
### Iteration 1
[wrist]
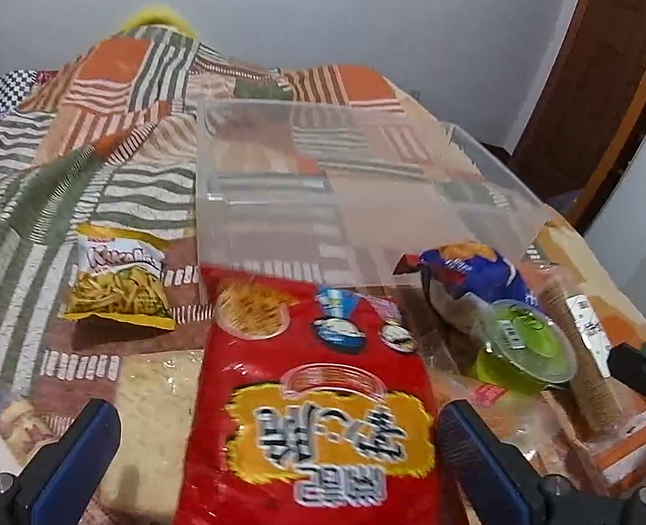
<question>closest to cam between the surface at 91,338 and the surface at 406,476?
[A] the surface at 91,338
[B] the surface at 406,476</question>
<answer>[B] the surface at 406,476</answer>

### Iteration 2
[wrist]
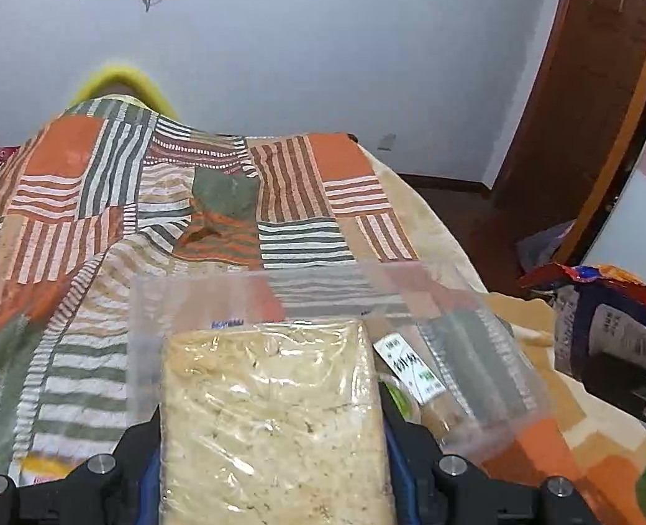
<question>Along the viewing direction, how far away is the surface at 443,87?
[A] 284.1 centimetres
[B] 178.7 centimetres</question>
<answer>[B] 178.7 centimetres</answer>
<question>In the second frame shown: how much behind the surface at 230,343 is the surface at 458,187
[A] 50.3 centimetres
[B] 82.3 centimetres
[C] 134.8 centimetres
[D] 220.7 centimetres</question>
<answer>[D] 220.7 centimetres</answer>
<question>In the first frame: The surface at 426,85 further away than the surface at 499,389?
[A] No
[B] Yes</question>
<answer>[B] Yes</answer>
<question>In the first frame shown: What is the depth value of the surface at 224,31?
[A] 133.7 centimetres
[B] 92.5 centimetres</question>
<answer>[A] 133.7 centimetres</answer>
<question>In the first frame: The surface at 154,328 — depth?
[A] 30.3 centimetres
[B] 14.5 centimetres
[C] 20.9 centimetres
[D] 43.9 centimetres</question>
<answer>[C] 20.9 centimetres</answer>
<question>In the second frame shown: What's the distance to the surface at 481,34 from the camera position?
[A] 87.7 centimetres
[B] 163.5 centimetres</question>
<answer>[B] 163.5 centimetres</answer>
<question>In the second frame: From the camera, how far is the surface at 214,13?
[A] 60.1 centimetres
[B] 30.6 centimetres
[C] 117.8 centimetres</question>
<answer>[C] 117.8 centimetres</answer>
